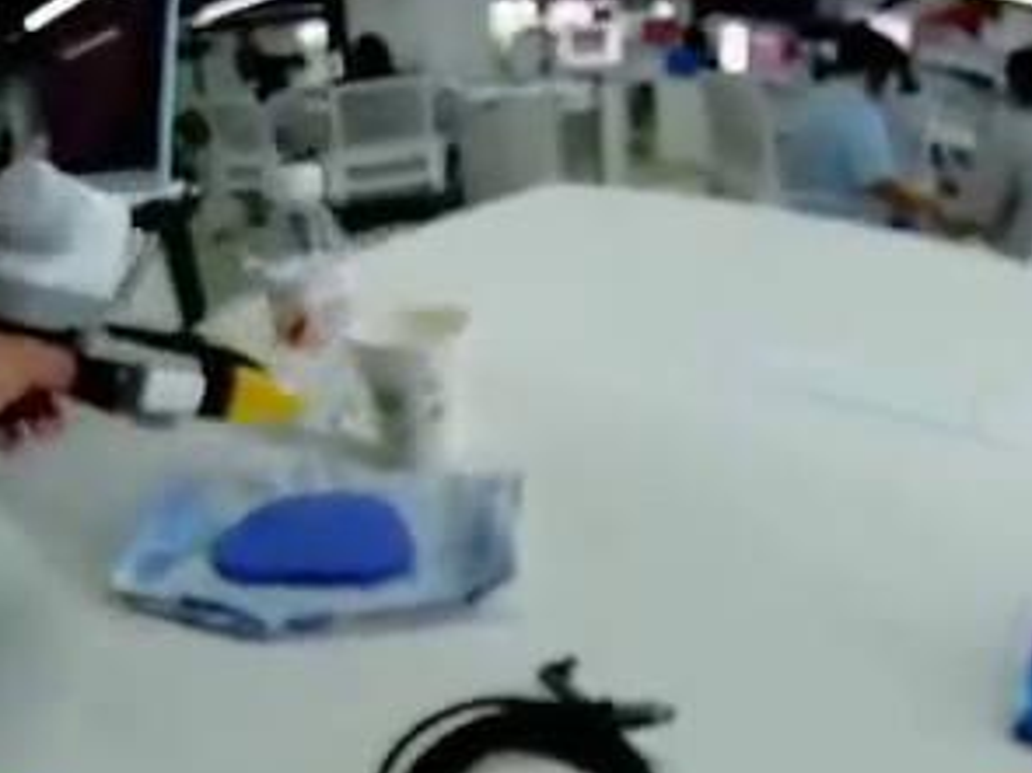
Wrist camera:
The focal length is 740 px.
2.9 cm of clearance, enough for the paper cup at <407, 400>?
no
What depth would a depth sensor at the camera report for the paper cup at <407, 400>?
about 42.6 cm
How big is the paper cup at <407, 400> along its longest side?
about 10.3 cm
